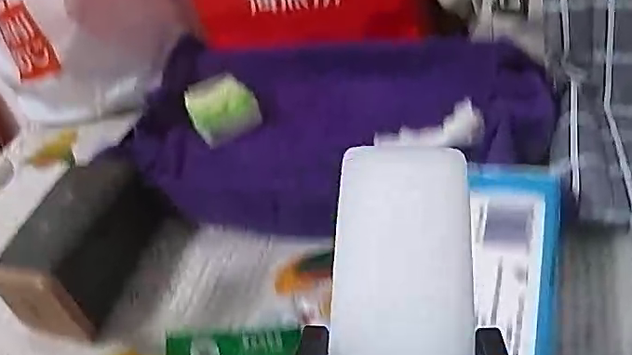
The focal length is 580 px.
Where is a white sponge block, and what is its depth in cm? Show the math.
Pixel: (402, 322)
Endpoints: (330, 327), (474, 329)
Size in pixels = sqrt((474 - 330)**2 + (329 - 327)**2) = 144 px
Physical size ~ 2.8 cm
Depth = focal length * physical size / size in pixels = 580 * 2.8 / 144 = 11.3 cm
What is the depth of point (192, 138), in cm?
49.6
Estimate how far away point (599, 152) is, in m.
0.370
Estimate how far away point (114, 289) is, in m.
0.366
